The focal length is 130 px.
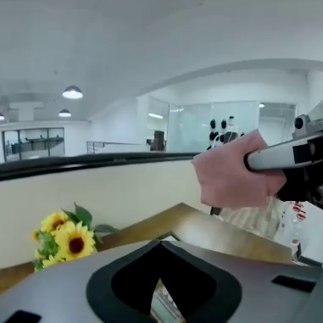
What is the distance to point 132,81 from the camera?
280.6 centimetres

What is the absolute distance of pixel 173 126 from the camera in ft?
14.311

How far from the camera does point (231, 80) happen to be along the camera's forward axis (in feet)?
9.761

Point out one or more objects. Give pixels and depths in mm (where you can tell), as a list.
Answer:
- calculator [166, 306]
- cloth [229, 180]: 166 mm

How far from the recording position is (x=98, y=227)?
0.986 feet

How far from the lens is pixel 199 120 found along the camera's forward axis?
3.889 meters

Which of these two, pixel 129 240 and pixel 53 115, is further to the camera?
pixel 53 115

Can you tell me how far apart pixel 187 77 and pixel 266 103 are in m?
2.362

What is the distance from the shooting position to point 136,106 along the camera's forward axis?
3.340 m

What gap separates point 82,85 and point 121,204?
4.884 m

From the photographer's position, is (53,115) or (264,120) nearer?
(264,120)

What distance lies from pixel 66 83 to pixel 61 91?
49.9 centimetres

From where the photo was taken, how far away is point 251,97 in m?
2.789

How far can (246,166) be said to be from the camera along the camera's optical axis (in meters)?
0.147

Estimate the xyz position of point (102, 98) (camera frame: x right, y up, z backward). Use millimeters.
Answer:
(-2011, 2242, -4010)

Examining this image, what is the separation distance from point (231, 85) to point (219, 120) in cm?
103.4

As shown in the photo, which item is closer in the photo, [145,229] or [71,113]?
[145,229]

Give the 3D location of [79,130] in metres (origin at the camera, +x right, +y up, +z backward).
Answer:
(-3.988, 1.587, -5.593)
